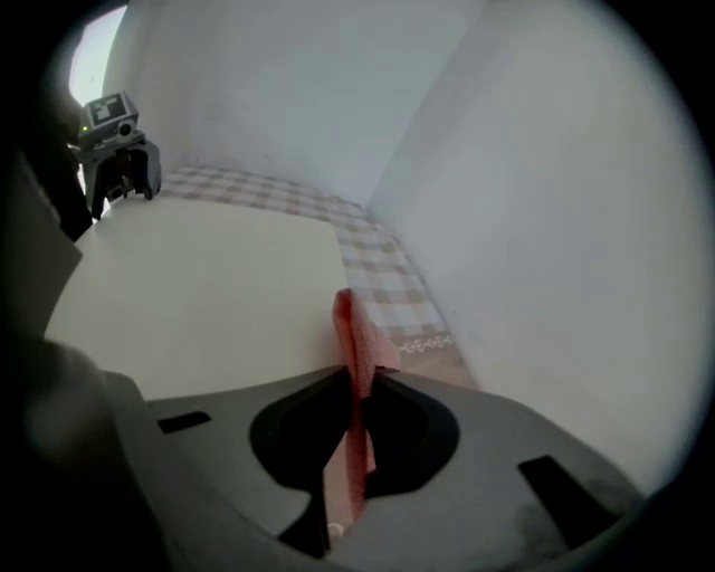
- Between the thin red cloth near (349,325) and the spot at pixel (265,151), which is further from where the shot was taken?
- I think the spot at pixel (265,151).
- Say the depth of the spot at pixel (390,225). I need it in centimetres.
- 51.4 cm from the camera.
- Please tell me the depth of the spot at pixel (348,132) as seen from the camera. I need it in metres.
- It's about 0.442 m away.
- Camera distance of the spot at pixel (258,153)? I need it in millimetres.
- About 413 mm from the camera.
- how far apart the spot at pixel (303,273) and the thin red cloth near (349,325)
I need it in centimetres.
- roughly 8.4 cm
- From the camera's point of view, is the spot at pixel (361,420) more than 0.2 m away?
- No.
